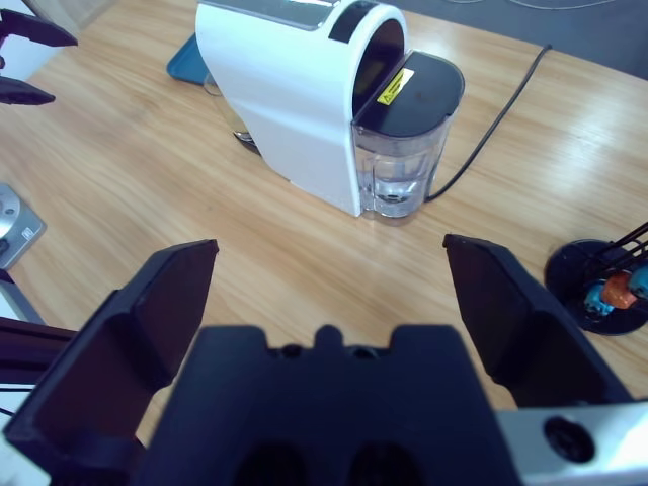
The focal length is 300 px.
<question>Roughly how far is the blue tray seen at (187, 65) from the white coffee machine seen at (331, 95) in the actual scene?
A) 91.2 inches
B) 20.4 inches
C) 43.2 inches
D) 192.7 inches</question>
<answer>B</answer>
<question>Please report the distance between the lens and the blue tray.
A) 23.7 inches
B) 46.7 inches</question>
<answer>A</answer>
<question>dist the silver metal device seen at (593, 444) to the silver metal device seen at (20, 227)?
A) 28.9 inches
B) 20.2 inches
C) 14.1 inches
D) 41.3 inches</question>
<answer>A</answer>
